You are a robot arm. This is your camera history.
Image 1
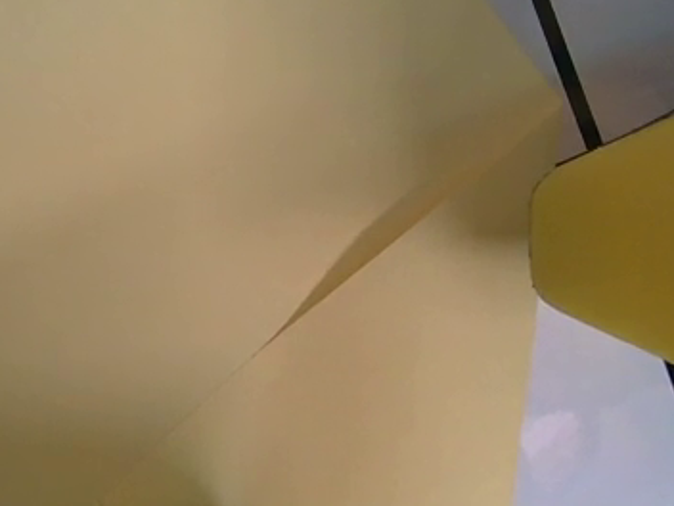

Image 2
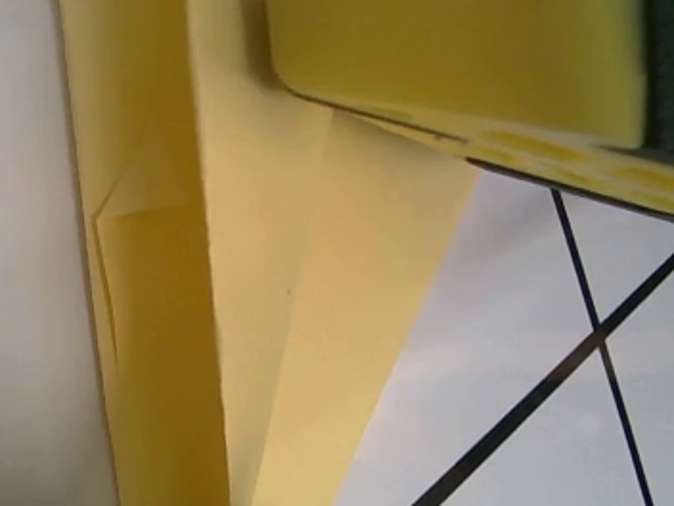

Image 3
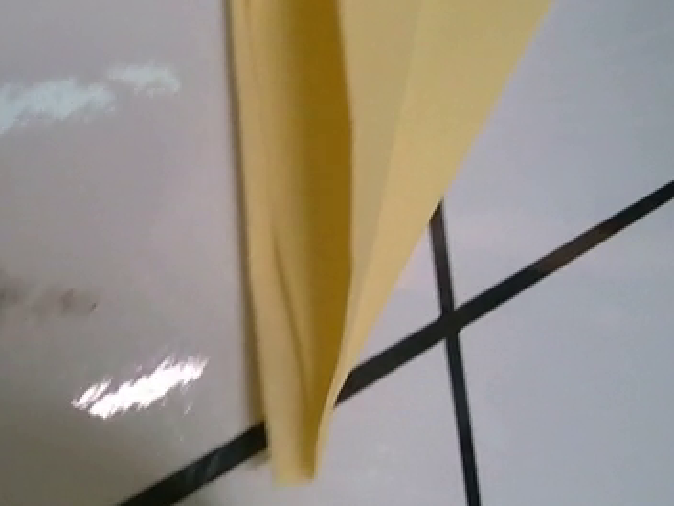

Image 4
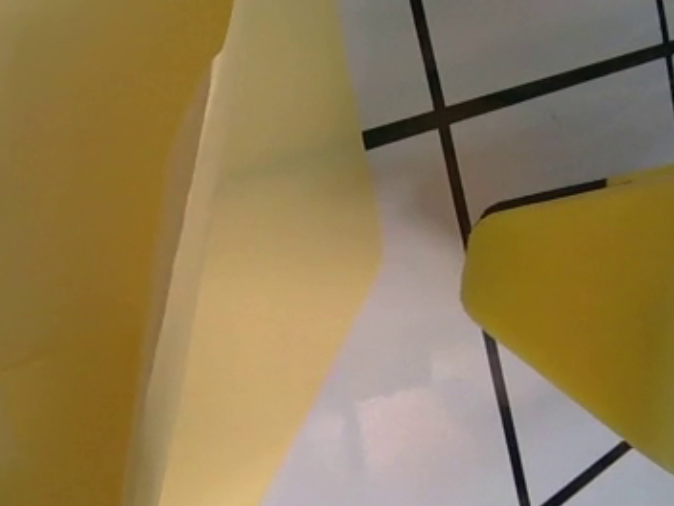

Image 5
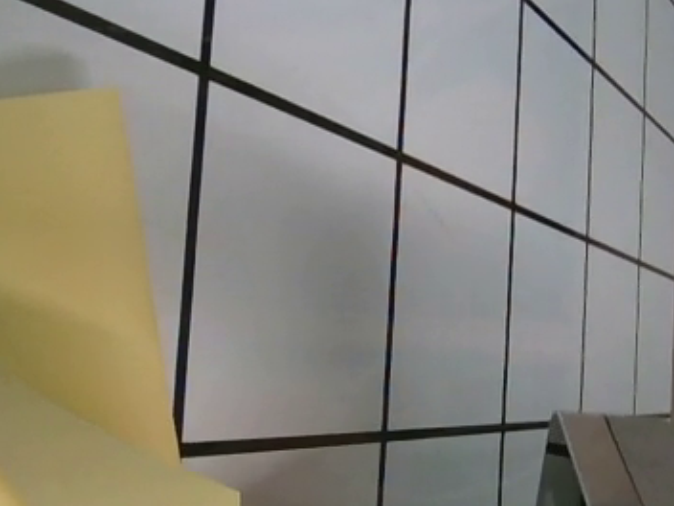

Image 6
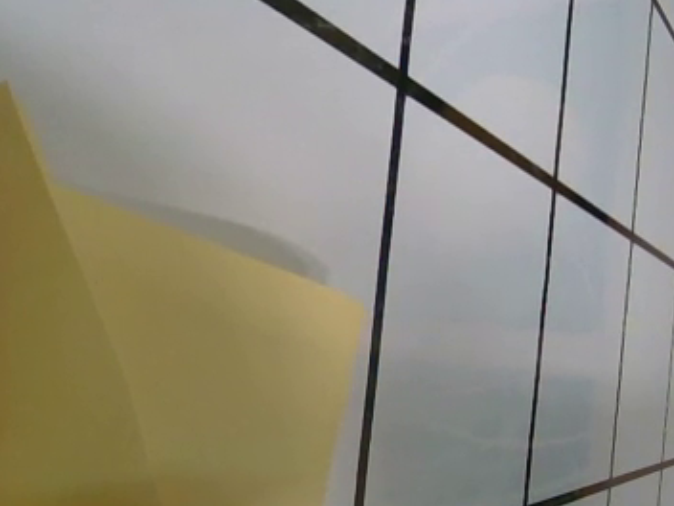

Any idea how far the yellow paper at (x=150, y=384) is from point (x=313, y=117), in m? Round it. Approximately 0.05 m.
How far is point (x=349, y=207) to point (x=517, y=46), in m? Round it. Somewhere around 0.09 m.
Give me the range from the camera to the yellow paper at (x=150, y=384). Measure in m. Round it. It's 0.11 m away.
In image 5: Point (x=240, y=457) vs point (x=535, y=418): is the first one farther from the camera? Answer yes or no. no
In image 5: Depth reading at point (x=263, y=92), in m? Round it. The camera is 0.22 m from point (x=263, y=92).
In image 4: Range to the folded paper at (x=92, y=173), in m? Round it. 0.12 m from the camera.
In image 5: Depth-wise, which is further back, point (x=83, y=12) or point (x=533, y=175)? It's point (x=533, y=175).
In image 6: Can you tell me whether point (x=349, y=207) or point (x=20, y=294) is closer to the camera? Should be point (x=20, y=294).
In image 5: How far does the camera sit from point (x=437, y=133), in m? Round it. It's about 0.30 m away.
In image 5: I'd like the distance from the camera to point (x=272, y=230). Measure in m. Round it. Somewhere near 0.22 m.
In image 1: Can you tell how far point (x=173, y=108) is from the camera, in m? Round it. I'd say 0.10 m.
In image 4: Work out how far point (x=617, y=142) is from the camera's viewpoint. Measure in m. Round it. Around 0.22 m.
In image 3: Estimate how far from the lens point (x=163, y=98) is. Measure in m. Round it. That's 0.08 m.
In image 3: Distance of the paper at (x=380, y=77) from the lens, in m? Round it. The camera is 0.10 m from the paper at (x=380, y=77).
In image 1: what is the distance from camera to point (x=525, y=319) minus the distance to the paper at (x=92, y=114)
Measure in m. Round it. It's 0.03 m deeper.
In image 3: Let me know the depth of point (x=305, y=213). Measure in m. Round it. The depth is 0.10 m.
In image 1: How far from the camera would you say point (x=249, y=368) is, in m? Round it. Maybe 0.10 m.
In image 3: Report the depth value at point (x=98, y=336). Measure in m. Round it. 0.08 m or so.
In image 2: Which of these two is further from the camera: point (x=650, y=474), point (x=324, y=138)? The more distant is point (x=650, y=474).
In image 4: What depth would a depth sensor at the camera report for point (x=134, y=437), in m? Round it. Approximately 0.12 m.
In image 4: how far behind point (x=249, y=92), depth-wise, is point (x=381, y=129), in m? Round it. 0.02 m more distance.
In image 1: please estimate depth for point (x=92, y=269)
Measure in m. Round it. It's roughly 0.09 m from the lens.
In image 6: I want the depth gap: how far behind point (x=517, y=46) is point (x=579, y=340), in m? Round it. Roughly 0.06 m.
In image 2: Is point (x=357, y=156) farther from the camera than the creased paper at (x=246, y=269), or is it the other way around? Point (x=357, y=156) is more distant.
